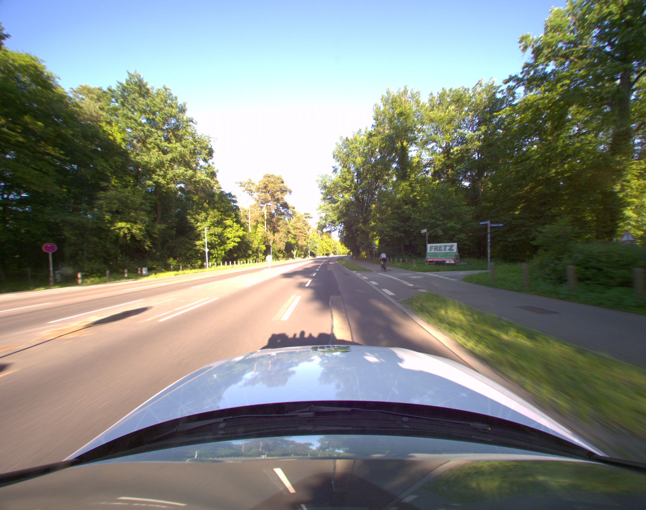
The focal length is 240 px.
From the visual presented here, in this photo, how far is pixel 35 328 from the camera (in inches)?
212

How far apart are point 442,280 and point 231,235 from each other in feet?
112

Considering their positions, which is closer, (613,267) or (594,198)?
(613,267)

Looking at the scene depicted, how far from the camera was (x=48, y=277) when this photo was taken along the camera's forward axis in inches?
1282

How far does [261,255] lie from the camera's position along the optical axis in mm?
53911

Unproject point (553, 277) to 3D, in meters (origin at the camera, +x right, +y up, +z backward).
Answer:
(8.12, -0.85, -8.70)

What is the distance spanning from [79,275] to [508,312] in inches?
1054

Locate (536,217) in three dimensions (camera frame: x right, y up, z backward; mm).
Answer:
(18180, 3105, -21069)

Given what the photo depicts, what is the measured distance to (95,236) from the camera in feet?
68.8

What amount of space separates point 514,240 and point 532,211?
3.67 metres

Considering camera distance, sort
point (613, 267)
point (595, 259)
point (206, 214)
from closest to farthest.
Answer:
point (613, 267), point (595, 259), point (206, 214)

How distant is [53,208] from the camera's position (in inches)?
757

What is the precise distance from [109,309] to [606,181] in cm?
3410

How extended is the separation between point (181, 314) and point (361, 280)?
925 cm

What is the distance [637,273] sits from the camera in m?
5.66

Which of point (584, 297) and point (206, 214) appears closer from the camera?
point (584, 297)

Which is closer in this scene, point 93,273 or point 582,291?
point 582,291

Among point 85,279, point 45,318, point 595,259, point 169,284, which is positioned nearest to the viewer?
point 45,318

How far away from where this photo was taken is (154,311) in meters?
6.83

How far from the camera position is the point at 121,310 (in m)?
7.16

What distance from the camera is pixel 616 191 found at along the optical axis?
20.3 m

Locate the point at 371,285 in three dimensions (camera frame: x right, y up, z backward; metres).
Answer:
(2.14, -1.50, -11.68)

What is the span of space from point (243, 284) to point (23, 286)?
17433mm
